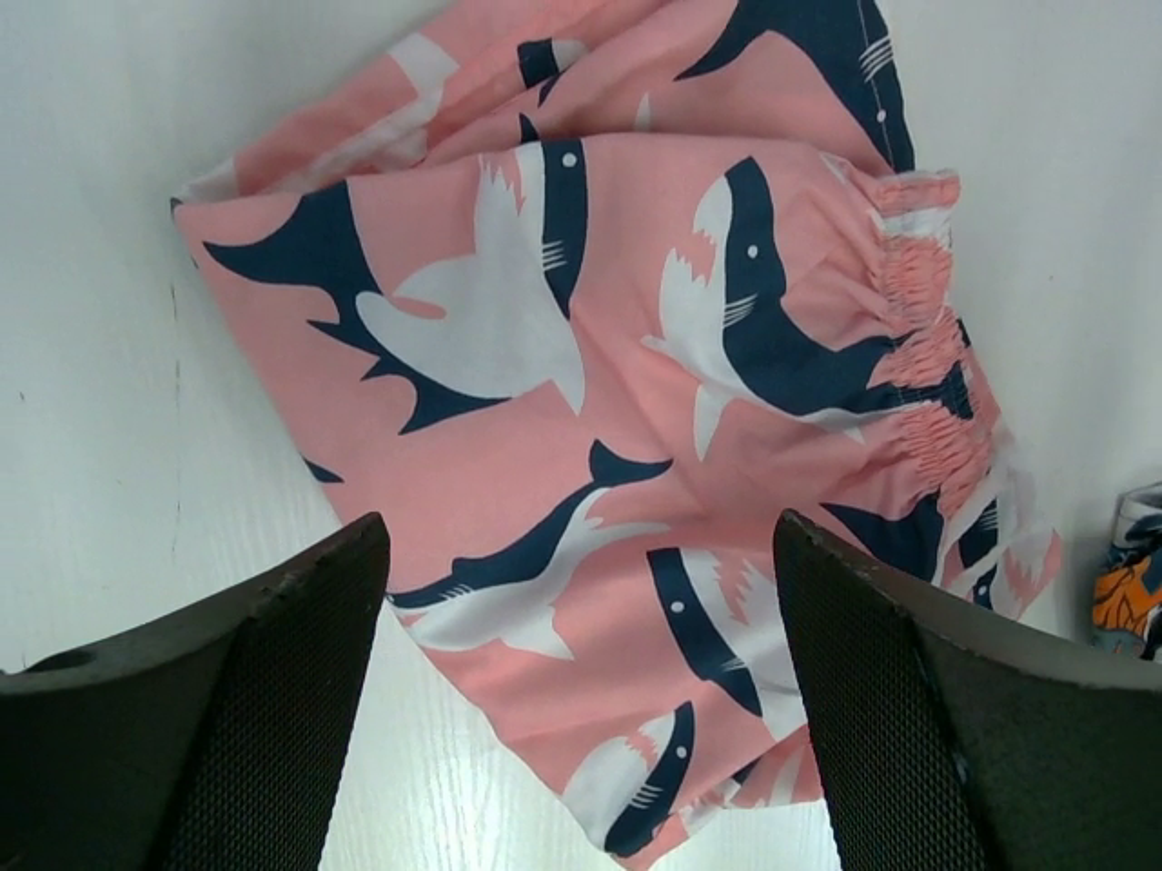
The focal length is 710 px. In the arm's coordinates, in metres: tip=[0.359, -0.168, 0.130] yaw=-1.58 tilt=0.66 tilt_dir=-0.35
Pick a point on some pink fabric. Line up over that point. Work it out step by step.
Pink fabric: at (610, 400)
Where the gripper would land: (508, 419)
Offset right in the image ≈ 0.037 m
Offset up in the image ≈ 0.003 m
Image right, in the arm's axes = (cos(yaw), sin(yaw)) = (cos(-1.58), sin(-1.58)) = (-0.009, -1.000)
Image up, in the arm's axes = (-sin(yaw), cos(yaw)) = (1.000, -0.009)
Move = offset right × image right + offset up × image up = 0.037 × (-0.009, -1.000) + 0.003 × (1.000, -0.009) = (0.003, -0.037) m
New position = tip + move = (0.359, -0.168) + (0.003, -0.037) = (0.362, -0.205) m
Length of the move = √(0.003² + (-0.037)²) = 0.037 m
Lined up before moving (within 0.02 m)? 0.037 ≥ 0.02, so no
